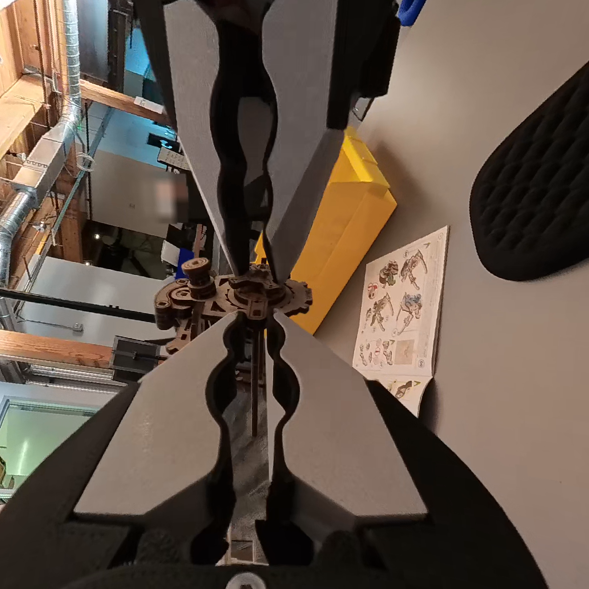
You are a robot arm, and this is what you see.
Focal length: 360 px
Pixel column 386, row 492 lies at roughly 6 centimeters from the camera.
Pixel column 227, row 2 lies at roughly 15 centimeters from the camera.
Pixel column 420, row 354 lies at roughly 37 centimeters from the camera.
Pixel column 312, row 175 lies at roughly 14 centimeters from the camera.
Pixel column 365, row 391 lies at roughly 9 centimeters from the camera.
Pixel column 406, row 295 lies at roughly 42 centimeters from the camera.
